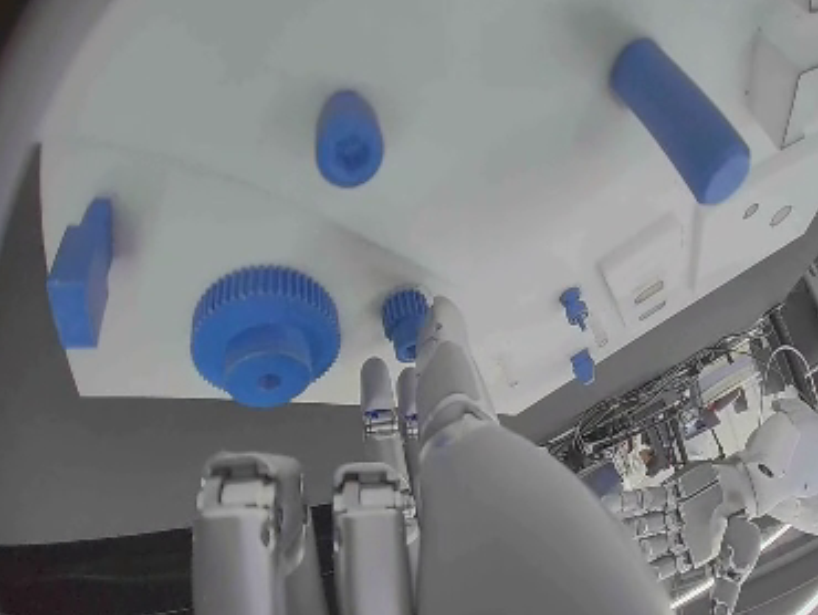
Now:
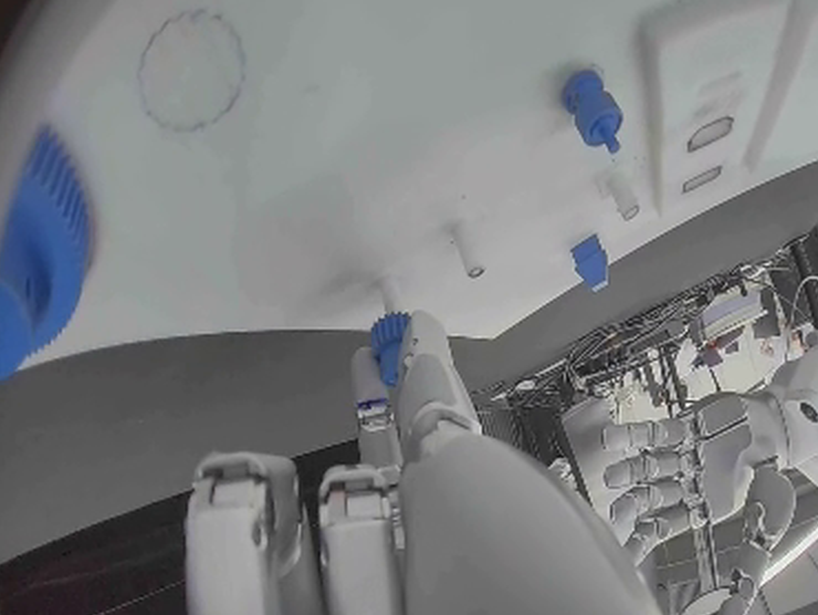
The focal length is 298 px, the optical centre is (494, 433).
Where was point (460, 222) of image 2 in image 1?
[501, 356]
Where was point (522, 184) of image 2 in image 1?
[536, 336]
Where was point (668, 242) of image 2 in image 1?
[645, 340]
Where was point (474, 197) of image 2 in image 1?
[509, 345]
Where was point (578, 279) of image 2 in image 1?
[573, 376]
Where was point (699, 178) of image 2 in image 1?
[650, 311]
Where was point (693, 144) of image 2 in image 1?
[638, 300]
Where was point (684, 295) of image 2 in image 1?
[675, 369]
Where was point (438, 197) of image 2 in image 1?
[491, 347]
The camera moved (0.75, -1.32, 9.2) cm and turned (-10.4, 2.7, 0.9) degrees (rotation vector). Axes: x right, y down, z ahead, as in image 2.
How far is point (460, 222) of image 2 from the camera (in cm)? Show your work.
Match in image 1: (501, 356)
Lens distortion: too large to triangulate
Estimated depth ≈ 11.1 cm
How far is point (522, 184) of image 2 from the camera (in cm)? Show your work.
Match in image 1: (536, 336)
Lens distortion: too large to triangulate
Estimated depth ≈ 10.3 cm
